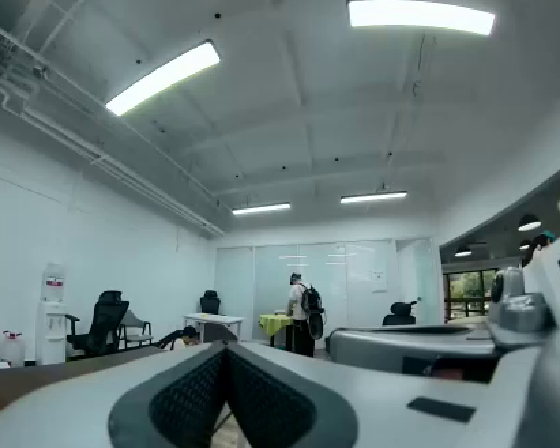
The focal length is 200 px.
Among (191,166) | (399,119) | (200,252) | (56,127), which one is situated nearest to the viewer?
(56,127)

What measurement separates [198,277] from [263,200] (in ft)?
9.662

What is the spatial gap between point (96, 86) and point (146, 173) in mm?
1887

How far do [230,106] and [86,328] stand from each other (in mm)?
4379

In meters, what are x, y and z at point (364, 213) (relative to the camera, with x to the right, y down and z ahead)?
(2.244, -0.298, 5.554)

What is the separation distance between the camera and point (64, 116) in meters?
1.789

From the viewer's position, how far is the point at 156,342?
334.5 cm

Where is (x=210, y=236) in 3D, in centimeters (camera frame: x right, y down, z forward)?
(-216.3, 37.9, 619.8)

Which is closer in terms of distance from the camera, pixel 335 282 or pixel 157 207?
pixel 157 207

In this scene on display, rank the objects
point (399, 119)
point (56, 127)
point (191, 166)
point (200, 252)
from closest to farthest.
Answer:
point (56, 127) < point (399, 119) < point (191, 166) < point (200, 252)

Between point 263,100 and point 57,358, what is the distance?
4.899 meters

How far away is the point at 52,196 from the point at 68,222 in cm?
46.9

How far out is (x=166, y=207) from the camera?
3.963 metres

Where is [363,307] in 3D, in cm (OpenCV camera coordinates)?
(206.3, 194.2, 479.9)

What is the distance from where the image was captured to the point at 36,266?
1.455m

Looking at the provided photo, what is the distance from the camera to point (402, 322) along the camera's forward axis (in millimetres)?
2390

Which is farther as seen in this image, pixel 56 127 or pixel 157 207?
pixel 157 207

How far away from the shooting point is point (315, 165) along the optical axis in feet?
16.193

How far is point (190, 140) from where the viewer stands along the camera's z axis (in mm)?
3808

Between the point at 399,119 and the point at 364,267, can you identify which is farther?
the point at 364,267

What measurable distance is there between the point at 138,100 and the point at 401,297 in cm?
632.8

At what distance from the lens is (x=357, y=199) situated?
166.66 inches

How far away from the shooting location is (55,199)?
1.841 metres
